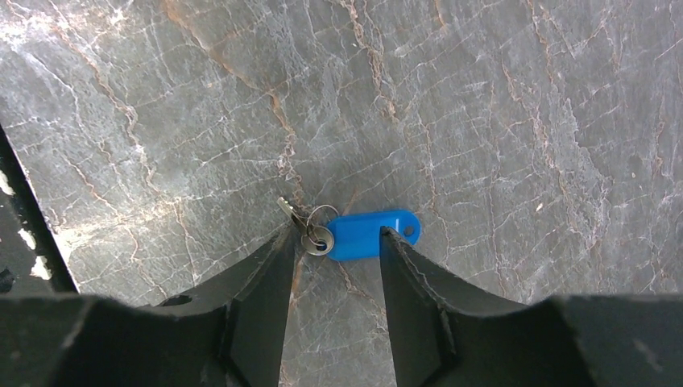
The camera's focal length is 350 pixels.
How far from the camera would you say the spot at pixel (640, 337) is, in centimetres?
3.1cm
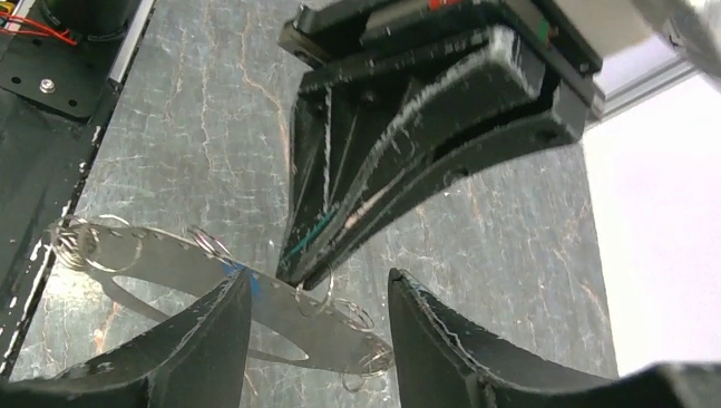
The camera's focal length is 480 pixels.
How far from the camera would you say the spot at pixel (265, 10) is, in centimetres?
53.9cm
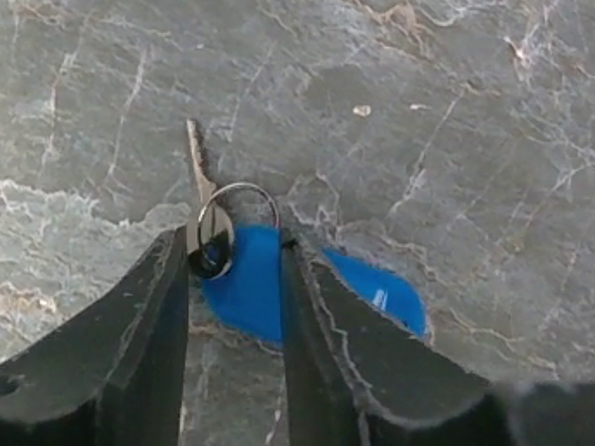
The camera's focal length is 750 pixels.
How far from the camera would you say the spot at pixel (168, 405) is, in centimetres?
10.2cm
